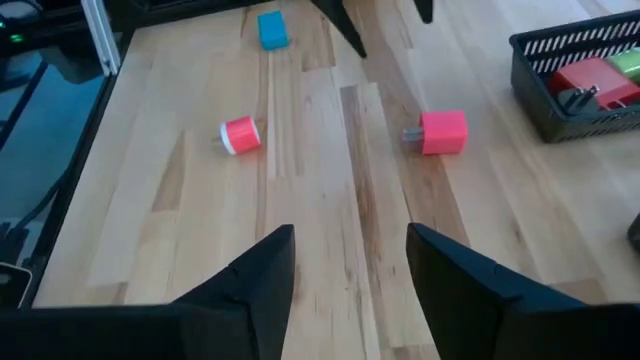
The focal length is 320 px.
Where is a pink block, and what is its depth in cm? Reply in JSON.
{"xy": [443, 124], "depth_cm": 29.9}
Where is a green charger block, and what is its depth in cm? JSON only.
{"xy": [625, 60], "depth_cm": 30.9}
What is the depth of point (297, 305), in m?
0.27
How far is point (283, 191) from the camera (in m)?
0.33
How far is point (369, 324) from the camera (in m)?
0.25
